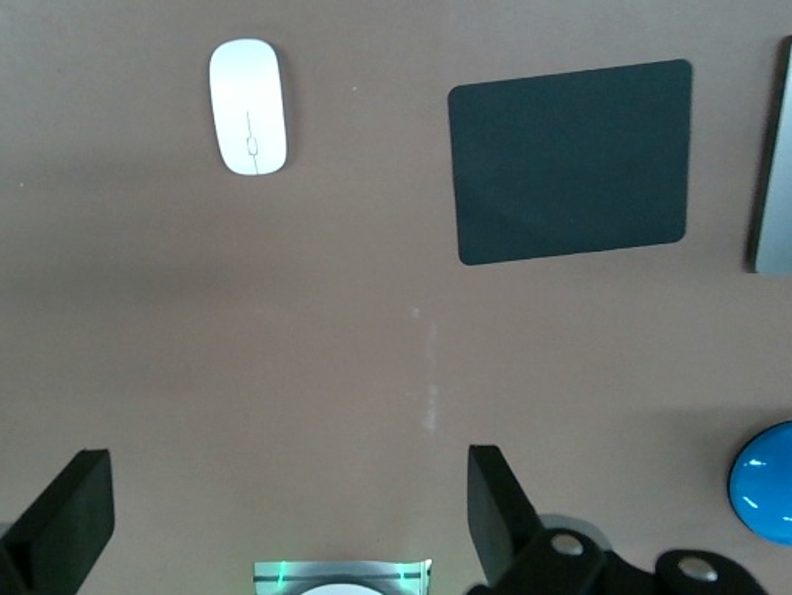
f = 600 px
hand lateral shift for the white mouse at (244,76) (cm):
6 left
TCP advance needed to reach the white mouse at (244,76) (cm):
35
